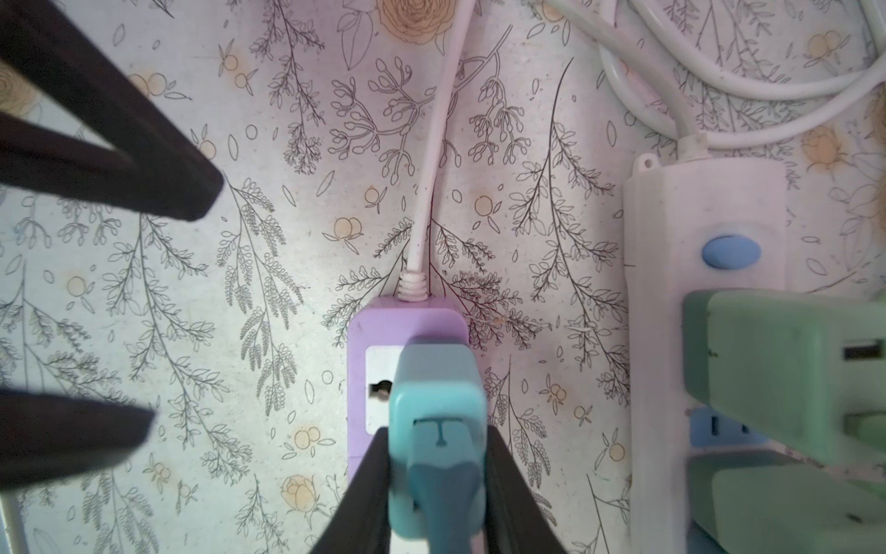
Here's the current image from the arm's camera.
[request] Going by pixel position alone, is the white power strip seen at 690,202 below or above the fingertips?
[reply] Above.
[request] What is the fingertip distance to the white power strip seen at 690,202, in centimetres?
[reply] 13.0 cm.
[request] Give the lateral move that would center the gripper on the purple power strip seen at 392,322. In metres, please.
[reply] 0.019 m to the left.
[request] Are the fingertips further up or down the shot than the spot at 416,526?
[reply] Up.
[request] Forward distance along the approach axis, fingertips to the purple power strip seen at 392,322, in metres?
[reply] 0.039 m.
